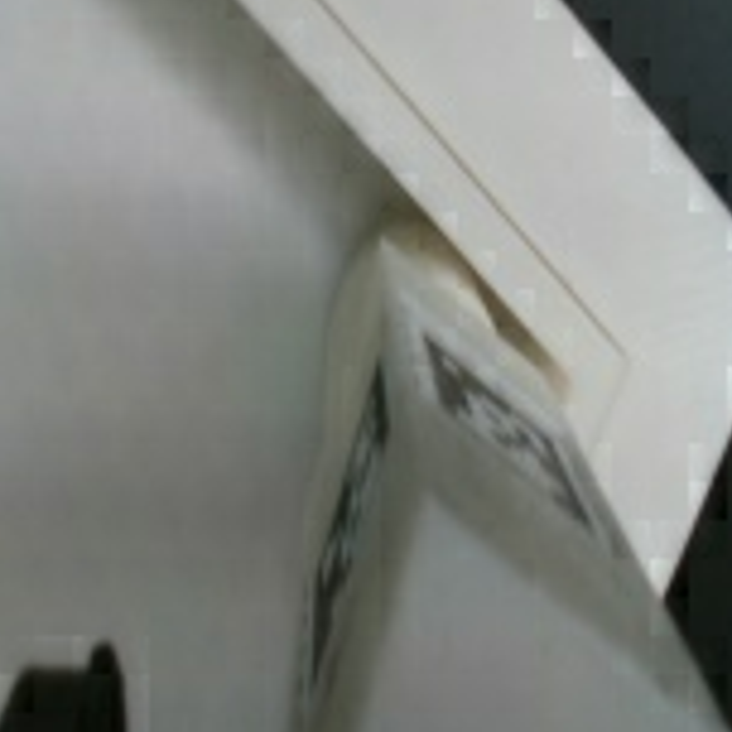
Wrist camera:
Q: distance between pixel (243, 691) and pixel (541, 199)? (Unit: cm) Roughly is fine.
9 cm
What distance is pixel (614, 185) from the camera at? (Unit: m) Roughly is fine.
0.13 m
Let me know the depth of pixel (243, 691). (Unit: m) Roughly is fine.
0.17 m
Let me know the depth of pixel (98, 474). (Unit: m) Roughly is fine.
0.16 m
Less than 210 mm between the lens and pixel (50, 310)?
yes
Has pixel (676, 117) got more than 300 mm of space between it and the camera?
no
